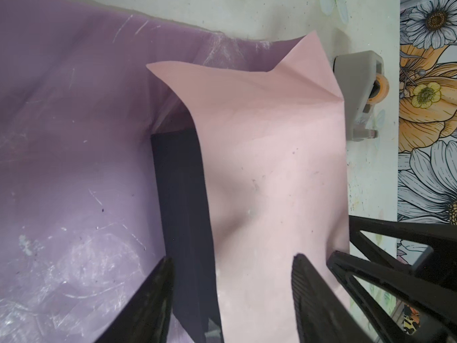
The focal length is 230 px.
Question: Compute the left/right, up/down and forward/back components of the move to the paper at [276, 182], in the hand frame.
Answer: Right: 2.4 centimeters / up: 1.5 centimeters / forward: 3.8 centimeters

